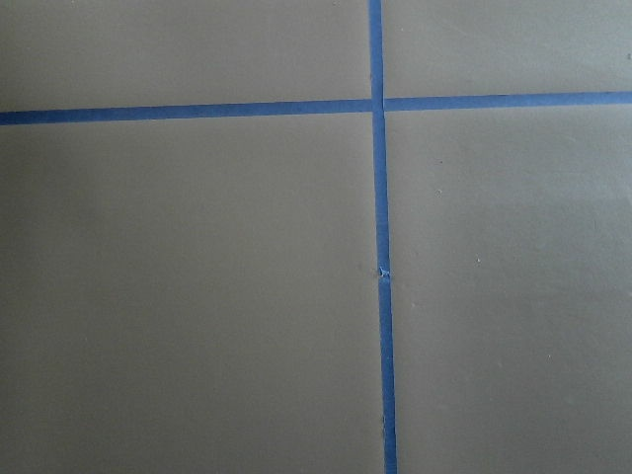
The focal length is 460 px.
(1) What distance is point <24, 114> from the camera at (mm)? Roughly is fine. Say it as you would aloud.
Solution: three hundred fifty-five millimetres
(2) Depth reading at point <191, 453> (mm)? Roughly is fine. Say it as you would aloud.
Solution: three hundred seventy-four millimetres
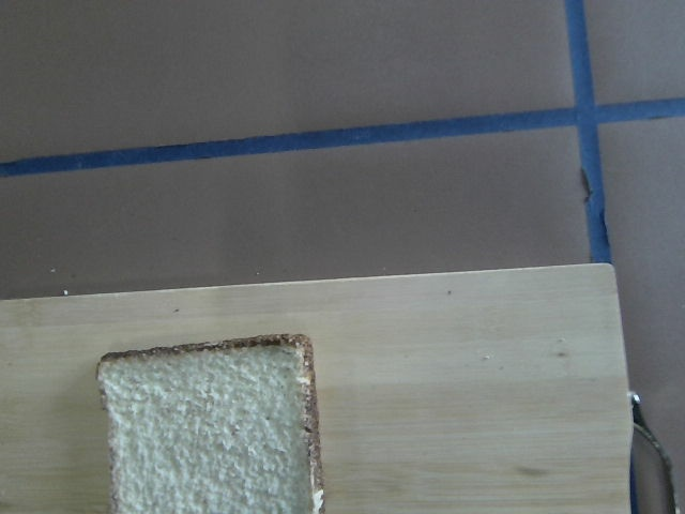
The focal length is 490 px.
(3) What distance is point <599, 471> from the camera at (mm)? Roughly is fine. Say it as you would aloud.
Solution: two hundred thirty-nine millimetres
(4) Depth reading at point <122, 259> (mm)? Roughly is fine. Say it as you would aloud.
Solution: two hundred eighty-six millimetres
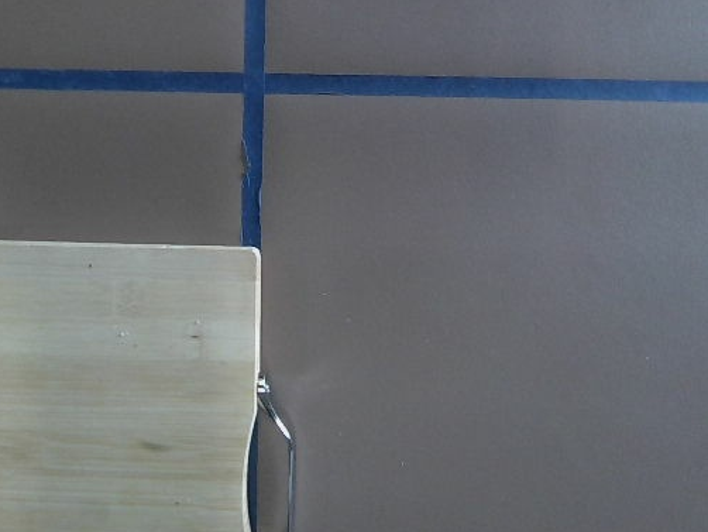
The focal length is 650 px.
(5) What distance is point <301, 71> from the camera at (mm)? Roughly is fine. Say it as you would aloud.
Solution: three hundred twenty-one millimetres
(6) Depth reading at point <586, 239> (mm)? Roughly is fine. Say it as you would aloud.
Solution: three hundred thirty-four millimetres
